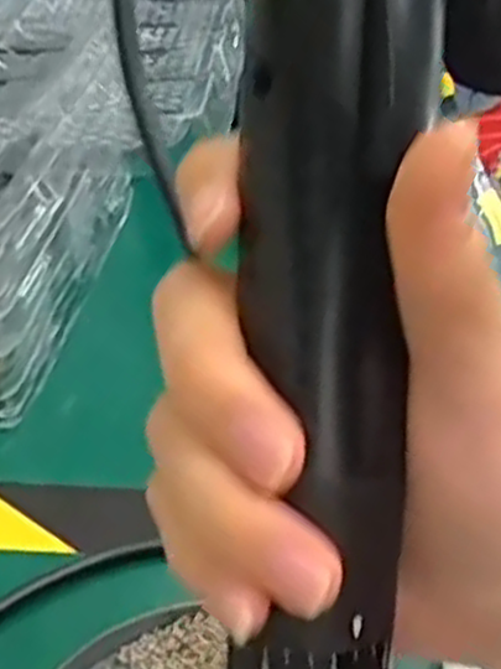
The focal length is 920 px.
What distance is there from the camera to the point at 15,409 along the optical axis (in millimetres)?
451

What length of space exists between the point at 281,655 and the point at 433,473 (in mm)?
46

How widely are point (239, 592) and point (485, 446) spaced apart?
0.054 metres

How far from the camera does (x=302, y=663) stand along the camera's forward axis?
0.585ft

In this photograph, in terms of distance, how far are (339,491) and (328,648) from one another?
0.100ft

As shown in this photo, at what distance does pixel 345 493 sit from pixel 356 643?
0.029 m

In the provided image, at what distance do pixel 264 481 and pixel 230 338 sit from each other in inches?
1.09

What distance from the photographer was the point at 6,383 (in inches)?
17.71

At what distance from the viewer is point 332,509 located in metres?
0.176

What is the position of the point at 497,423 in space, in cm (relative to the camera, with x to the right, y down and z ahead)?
(4.8, 1.7, 17.4)

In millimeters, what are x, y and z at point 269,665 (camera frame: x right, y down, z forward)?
(4, 64, 180)

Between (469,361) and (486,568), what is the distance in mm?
49

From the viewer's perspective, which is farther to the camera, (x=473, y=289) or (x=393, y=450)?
(x=393, y=450)

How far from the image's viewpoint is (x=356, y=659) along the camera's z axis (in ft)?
0.587

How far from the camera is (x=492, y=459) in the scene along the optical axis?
0.177 meters

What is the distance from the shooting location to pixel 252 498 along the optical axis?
0.171 metres

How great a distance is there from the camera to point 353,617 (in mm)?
178

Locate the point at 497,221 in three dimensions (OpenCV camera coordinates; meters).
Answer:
(0.181, -0.083, 0.659)

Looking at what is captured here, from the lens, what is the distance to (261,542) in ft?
0.557
